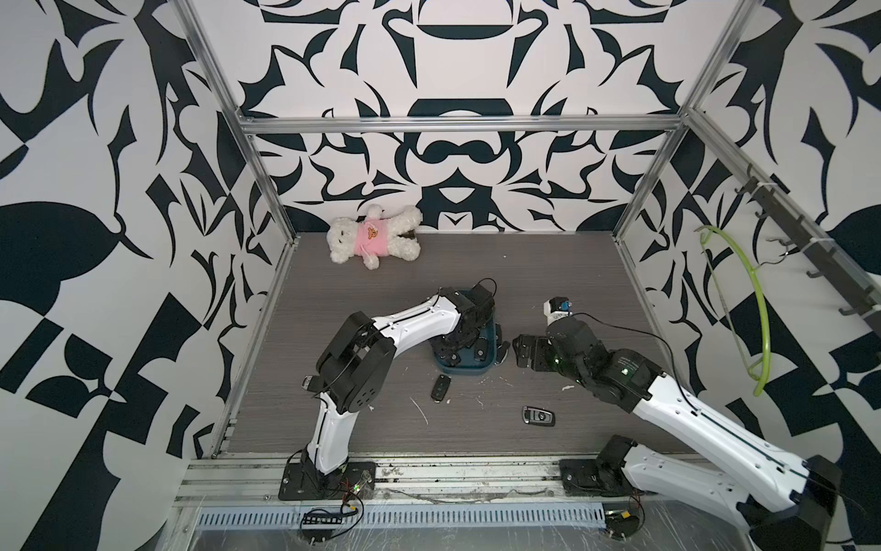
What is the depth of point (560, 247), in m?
1.258
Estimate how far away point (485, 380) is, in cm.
90.0
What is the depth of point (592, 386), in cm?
53.6
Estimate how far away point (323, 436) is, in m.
0.587
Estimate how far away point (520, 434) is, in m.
0.820
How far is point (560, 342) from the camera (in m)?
0.574
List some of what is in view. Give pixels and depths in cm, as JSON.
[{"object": "silver black BMW key", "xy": [537, 416], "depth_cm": 82.7}, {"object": "black key below box", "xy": [441, 385], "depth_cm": 87.3}, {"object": "white plush bear pink shirt", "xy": [371, 238], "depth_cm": 110.3}]
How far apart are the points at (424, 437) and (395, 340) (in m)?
0.411
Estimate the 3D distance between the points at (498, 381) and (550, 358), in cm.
27.6
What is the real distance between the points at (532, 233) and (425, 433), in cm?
76.8
